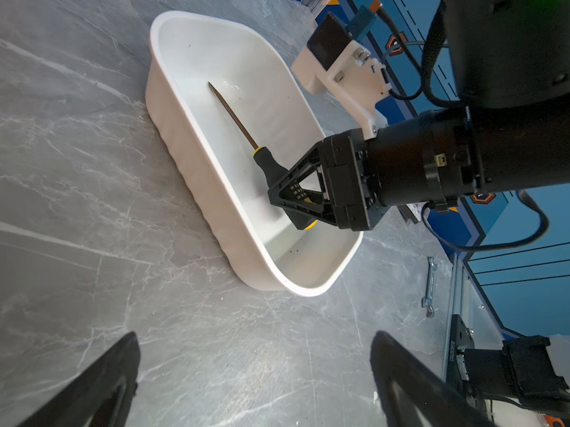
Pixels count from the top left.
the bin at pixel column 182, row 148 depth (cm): 18.6
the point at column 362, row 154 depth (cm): 17.8
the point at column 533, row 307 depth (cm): 61.9
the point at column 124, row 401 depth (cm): 7.7
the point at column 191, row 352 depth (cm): 17.4
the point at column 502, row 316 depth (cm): 65.7
